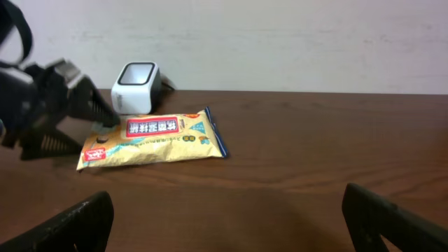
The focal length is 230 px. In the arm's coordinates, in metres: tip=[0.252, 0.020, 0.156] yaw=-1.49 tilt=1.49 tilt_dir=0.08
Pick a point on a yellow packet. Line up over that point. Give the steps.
Yellow packet: at (170, 137)
Going straight down, the gripper lands: below the picture
Offset right in the picture: about -0.088 m
Offset up in the picture: about 0.244 m
Picture right, in the arm's axes = (cos(yaw), sin(yaw)) = (cos(-1.49), sin(-1.49)) = (0.081, -0.997)
Picture up, in the arm's axes = (-sin(yaw), cos(yaw)) = (0.997, 0.081)
Move = offset right * picture right + offset up * picture up = -0.088 * (0.081, -0.997) + 0.244 * (0.997, 0.081) = (0.236, 0.107) m
Goal = tip + move = (0.252, 0.020) + (0.236, 0.107) = (0.488, 0.127) m
Length of the move = sqrt(0.236^2 + 0.107^2) = 0.259 m
Lined up to begin with (within 0.02 m)? 0.259 >= 0.02, so no
